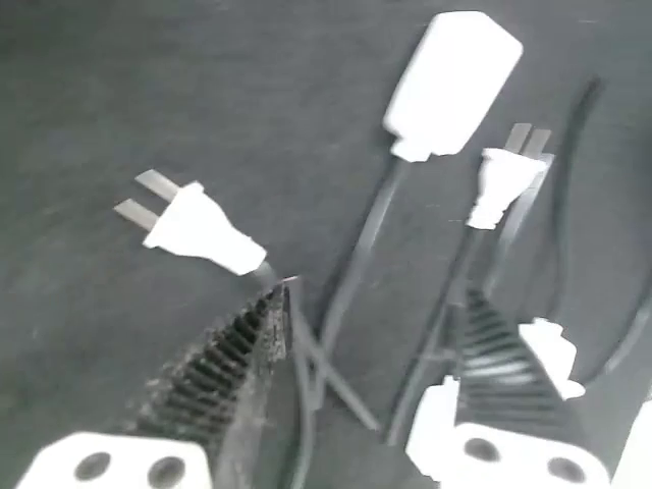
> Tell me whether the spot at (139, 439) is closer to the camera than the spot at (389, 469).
yes
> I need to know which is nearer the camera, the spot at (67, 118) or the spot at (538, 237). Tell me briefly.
The spot at (67, 118) is closest.
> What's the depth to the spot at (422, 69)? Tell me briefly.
Depth: 19.7 centimetres.
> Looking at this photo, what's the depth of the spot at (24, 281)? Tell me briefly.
16.3 centimetres or so.
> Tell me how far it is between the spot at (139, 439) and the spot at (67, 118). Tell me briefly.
Roughly 11.9 centimetres.
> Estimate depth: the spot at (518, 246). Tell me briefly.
The depth is 27.4 centimetres.
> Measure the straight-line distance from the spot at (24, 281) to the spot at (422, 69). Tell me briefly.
About 17.4 centimetres.
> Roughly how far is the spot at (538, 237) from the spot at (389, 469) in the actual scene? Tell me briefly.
Around 16.6 centimetres.
